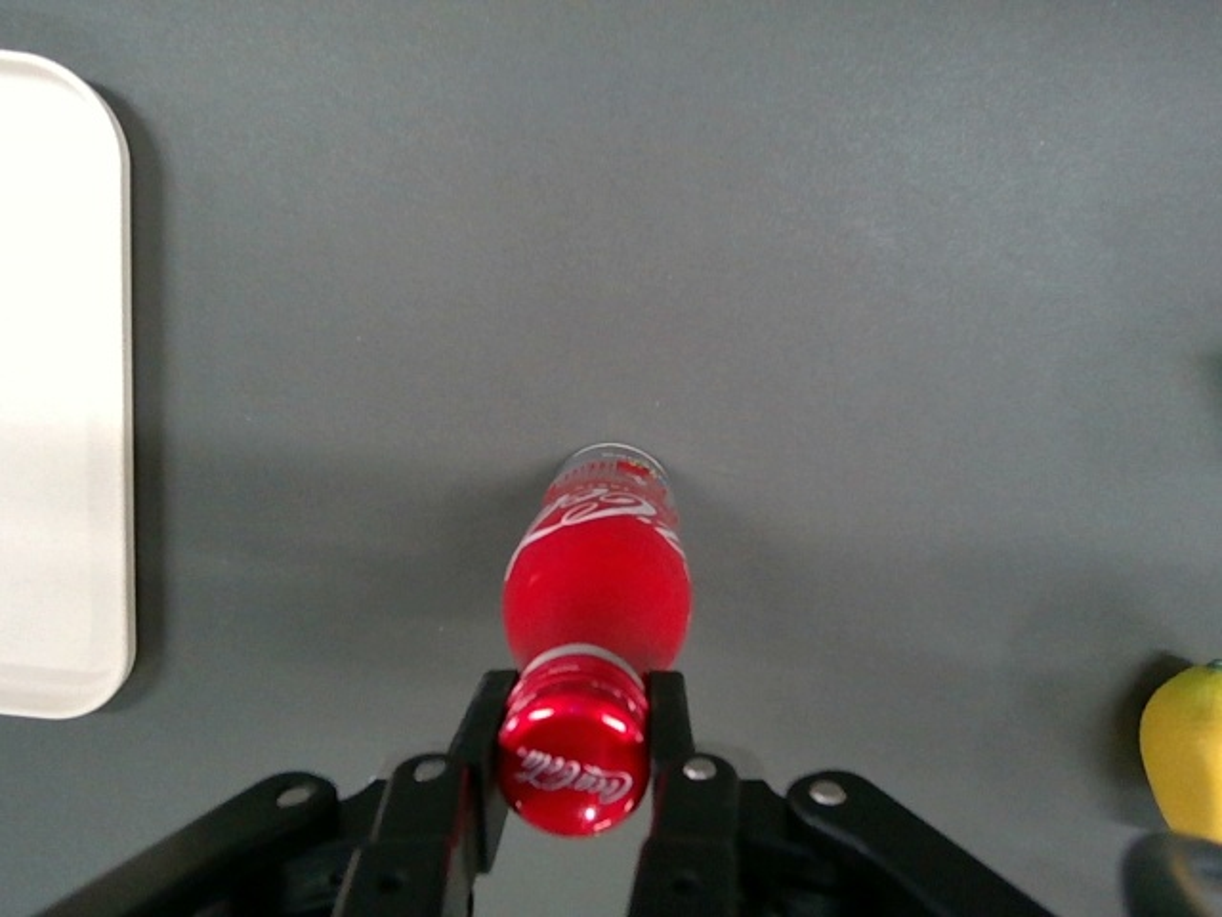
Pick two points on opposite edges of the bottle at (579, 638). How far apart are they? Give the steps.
Actual size ≈ 4.2 cm
Endpoints: (509, 636), (683, 641)
Apparent size = sqrt((683 - 509)^2 + (641 - 636)^2) = 174 px
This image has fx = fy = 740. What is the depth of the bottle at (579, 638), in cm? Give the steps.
Depth = focal length * actual size / apparent size = 740 * 4.2 / 174 = 17.9 cm
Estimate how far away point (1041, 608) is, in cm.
31.7
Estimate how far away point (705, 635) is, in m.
0.320
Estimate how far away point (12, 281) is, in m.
0.292
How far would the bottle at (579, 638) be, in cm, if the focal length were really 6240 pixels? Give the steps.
Depth = focal length * actual size / apparent size = 6240 * 4.2 / 174 = 150.6 cm
